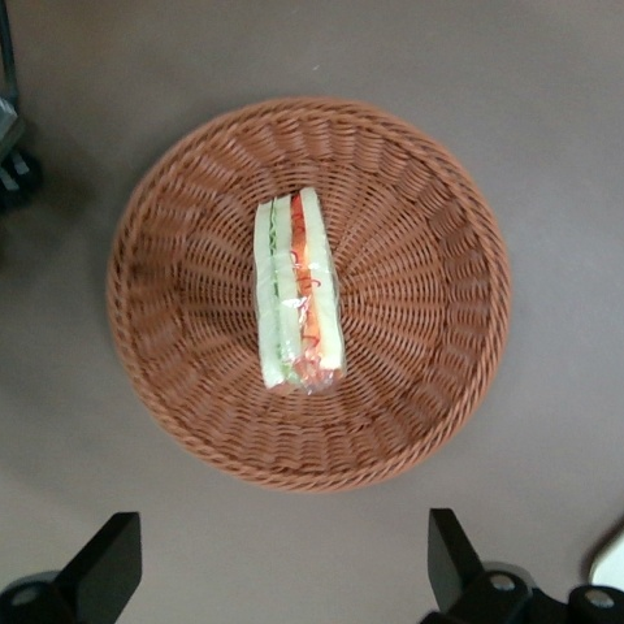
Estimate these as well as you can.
The direct distance between the sandwich at column 298, row 293 and the basket at column 445, row 286 works out to 14.4 cm.
To fit around the basket, the fingers should spread 28.9 cm.
Between the basket and the sandwich, the lens is nearest to the sandwich.
